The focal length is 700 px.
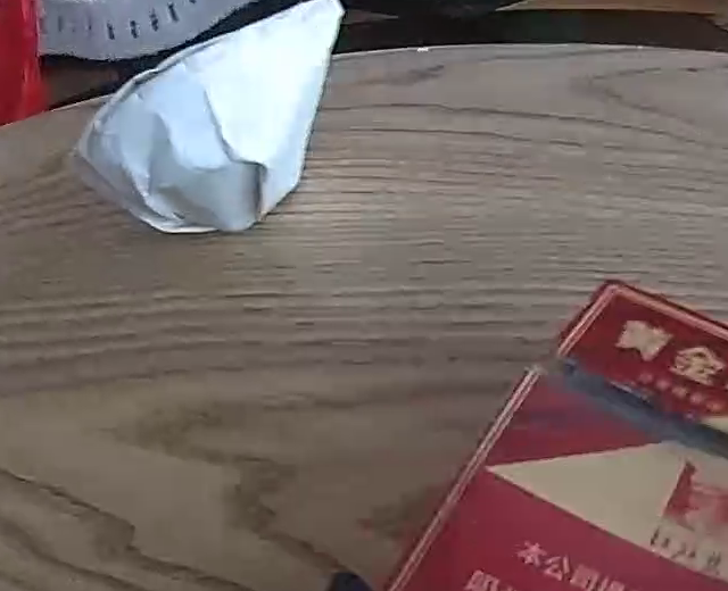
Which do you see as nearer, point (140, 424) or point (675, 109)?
point (140, 424)

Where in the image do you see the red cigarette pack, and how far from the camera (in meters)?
(601, 565), 0.095 meters

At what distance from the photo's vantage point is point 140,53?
85.2 centimetres

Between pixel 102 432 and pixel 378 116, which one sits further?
pixel 378 116

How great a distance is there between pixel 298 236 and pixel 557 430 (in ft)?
0.38

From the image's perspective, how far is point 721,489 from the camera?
97 millimetres

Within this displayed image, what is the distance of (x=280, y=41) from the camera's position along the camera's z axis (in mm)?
177

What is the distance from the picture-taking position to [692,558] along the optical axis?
3.60 inches

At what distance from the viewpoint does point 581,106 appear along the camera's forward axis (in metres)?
0.23

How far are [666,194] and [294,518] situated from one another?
0.437ft

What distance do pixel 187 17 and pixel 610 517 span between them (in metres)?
0.85

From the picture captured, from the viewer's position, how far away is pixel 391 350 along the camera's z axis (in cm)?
16.7

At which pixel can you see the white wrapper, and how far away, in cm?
(216, 122), 17.6 cm

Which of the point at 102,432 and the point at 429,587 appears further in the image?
the point at 102,432

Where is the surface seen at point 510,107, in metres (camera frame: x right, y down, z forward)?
(0.048, -0.066, 0.234)

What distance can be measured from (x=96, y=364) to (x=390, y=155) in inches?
4.41

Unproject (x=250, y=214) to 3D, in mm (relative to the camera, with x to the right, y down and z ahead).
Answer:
(-35, -25, 210)

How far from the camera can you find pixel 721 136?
201mm

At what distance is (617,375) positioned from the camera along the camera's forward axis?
11.7 centimetres
